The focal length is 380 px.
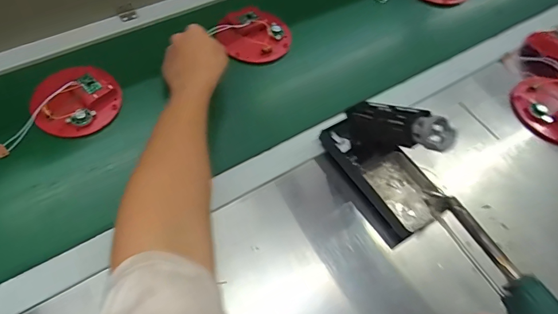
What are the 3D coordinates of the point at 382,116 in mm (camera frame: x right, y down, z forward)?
(115, -47, 460)

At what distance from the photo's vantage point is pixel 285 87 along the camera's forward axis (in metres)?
1.155

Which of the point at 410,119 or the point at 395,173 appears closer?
the point at 410,119

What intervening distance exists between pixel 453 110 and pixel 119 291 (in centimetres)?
56.2

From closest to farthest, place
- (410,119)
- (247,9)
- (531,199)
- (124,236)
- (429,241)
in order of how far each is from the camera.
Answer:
(124,236)
(410,119)
(429,241)
(531,199)
(247,9)

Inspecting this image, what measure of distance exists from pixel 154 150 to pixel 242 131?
90.9cm

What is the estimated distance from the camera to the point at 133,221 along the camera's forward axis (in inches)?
10.83

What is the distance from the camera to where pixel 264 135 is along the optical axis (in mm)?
1201

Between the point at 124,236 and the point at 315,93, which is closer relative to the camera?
the point at 124,236

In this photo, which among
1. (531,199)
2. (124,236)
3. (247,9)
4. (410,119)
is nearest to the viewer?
(124,236)

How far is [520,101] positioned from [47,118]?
27.54 inches

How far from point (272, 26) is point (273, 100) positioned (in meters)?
0.549

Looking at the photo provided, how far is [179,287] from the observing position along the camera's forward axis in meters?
0.226

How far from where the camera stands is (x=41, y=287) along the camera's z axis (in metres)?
0.386

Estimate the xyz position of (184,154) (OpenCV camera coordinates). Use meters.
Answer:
(-0.083, -0.002, 0.324)

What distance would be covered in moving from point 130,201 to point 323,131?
300 millimetres

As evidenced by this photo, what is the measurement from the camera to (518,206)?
0.553 metres

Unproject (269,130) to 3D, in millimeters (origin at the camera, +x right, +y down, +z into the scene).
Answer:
(-36, -84, 1197)

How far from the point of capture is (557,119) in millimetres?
630

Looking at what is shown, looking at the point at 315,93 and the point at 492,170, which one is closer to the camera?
the point at 492,170

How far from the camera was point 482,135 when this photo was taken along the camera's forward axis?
1.988 ft

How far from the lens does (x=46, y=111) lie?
0.466 meters
